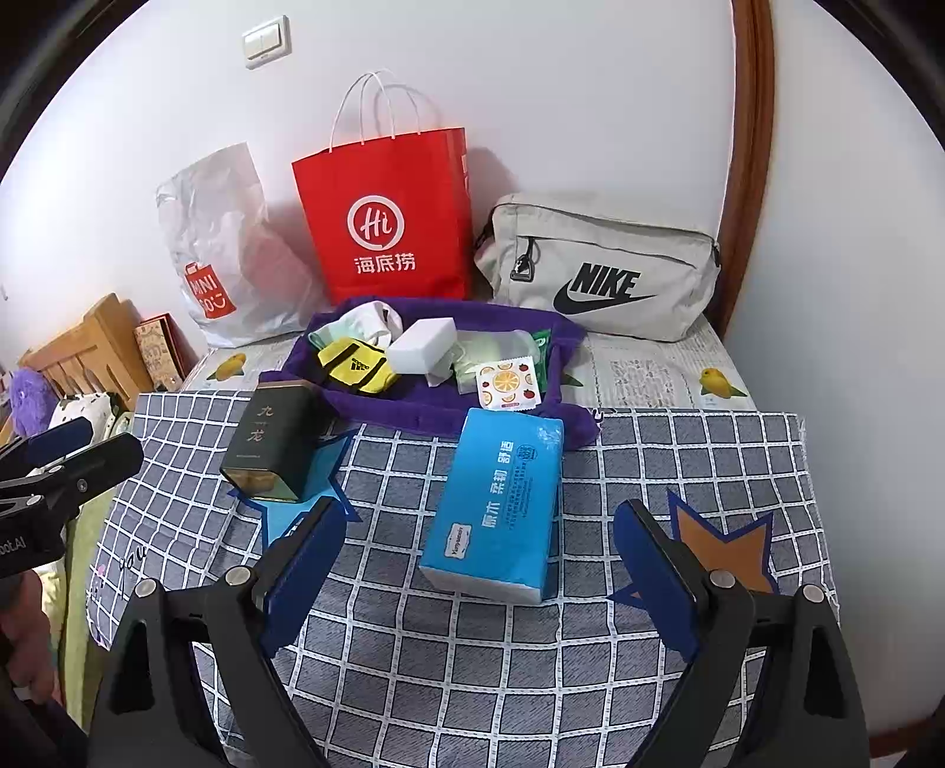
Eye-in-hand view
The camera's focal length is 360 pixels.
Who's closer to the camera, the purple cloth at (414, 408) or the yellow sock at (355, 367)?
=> The purple cloth is in front.
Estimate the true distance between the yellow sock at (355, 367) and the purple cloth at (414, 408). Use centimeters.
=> Looks like 11.5cm.
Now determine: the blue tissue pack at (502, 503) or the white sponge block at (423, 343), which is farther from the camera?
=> The white sponge block is further.
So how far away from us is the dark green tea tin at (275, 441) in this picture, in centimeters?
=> 31.1cm from the camera.
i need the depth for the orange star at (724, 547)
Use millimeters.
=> About 268mm.
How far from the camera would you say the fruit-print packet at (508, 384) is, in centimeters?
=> Estimated at 39.0cm.
